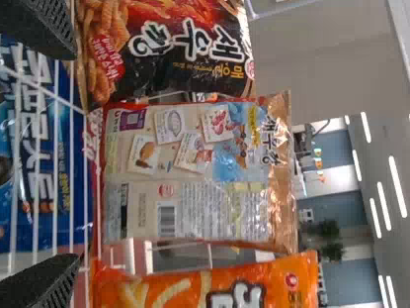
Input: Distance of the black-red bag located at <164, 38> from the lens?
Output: 42.1 cm
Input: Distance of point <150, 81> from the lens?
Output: 44.6 cm
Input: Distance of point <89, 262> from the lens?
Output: 39.2 cm
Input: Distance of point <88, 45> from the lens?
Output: 41.7 cm
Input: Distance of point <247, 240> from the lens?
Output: 38.2 cm
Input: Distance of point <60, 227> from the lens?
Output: 42.6 cm
